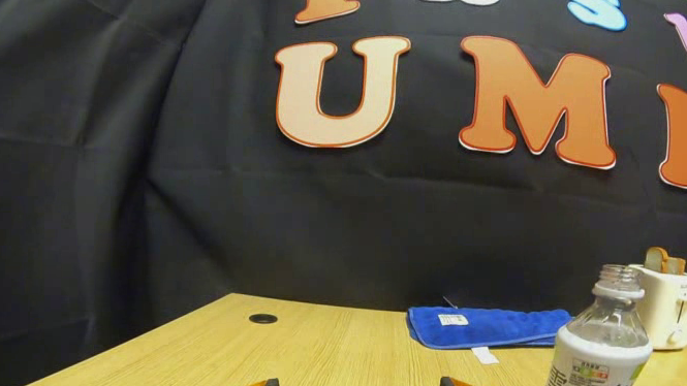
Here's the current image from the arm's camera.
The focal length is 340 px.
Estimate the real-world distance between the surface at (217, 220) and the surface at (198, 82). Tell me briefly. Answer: Roughly 409 millimetres in a straight line.
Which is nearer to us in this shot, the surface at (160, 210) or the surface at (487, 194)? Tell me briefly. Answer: It looks like the surface at (487, 194) is nearer.
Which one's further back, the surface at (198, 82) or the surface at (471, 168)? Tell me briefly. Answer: The surface at (198, 82) is deeper.
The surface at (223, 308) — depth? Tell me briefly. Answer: Its depth is about 604 millimetres.
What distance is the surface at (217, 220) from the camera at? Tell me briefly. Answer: 706 millimetres from the camera.
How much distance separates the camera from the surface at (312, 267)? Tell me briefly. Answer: Somewhere near 678 millimetres.
